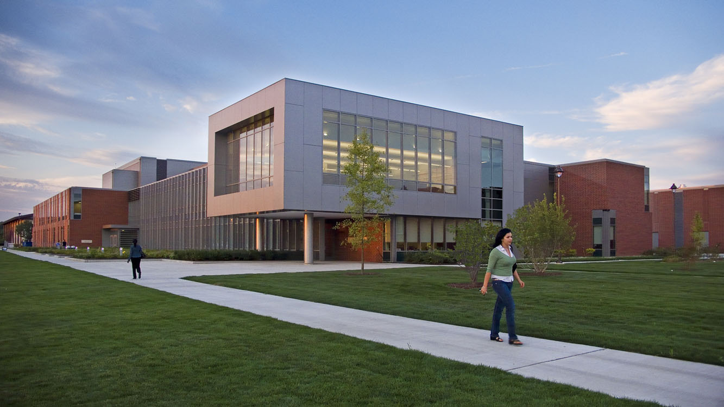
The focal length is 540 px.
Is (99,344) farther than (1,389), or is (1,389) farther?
(99,344)

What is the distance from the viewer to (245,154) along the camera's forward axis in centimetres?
4069

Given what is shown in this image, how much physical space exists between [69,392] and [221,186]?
38649 millimetres

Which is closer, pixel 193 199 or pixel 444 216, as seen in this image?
pixel 444 216

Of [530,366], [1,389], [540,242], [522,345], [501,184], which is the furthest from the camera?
[501,184]

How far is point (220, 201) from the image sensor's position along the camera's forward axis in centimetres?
4272

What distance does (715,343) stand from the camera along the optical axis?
8688 mm

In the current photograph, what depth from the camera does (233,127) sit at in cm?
4206

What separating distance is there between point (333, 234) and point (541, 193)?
22.8 m

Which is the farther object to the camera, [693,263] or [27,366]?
[693,263]

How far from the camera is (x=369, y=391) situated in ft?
19.5

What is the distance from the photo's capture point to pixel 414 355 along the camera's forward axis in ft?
25.1

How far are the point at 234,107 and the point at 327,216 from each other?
10.8 metres

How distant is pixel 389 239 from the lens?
3969 cm

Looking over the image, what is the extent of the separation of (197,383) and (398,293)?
10.6 m

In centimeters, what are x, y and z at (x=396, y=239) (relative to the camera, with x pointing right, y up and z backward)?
(258, -268, -3991)

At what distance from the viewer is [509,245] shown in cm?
926

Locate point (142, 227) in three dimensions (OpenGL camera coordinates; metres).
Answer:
(-30.73, -3.39, -75.38)

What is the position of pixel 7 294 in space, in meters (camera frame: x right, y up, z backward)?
(-10.38, -2.67, -15.78)

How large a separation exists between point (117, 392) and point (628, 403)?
5.43 meters

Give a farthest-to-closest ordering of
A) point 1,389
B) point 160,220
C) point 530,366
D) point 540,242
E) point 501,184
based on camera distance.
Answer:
point 160,220 > point 501,184 > point 540,242 > point 530,366 > point 1,389

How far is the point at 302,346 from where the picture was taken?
27.2 feet

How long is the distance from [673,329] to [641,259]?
3605 centimetres
